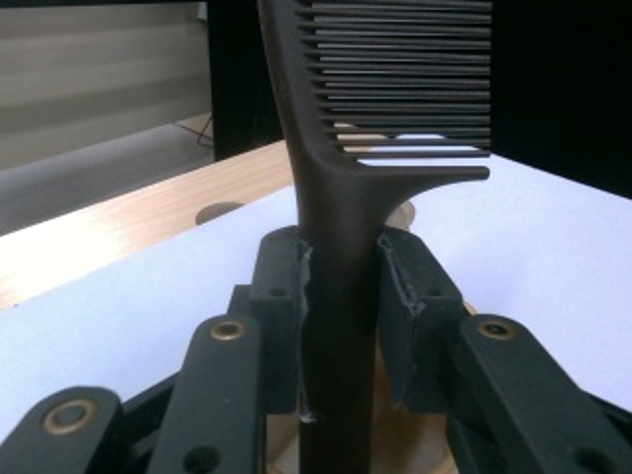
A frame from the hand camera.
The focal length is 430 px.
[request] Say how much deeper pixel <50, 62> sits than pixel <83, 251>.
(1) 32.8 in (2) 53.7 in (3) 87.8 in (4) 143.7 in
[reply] 1
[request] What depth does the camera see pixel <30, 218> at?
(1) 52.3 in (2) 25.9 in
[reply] 1
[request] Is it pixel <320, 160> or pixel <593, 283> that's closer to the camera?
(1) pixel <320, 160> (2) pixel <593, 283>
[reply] 1
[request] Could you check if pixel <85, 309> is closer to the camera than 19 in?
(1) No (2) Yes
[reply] 2
